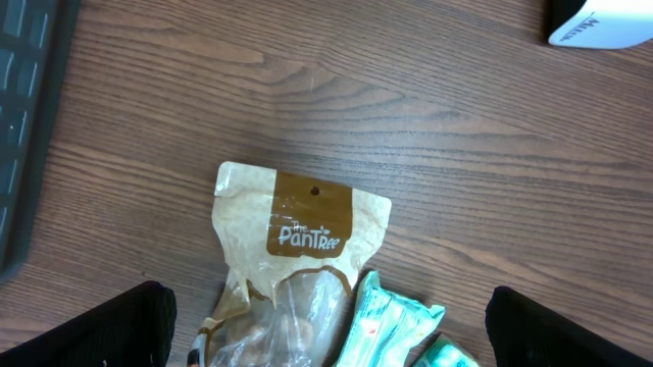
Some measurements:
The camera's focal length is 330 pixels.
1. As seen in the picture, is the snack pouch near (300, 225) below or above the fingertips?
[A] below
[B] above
B
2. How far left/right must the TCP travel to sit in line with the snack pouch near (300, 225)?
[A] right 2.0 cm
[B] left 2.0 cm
B
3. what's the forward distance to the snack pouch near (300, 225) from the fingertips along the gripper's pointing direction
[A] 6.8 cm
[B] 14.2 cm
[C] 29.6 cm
B
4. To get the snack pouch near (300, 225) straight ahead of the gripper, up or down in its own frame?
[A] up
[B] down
B
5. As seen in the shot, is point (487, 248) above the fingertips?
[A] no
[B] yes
B
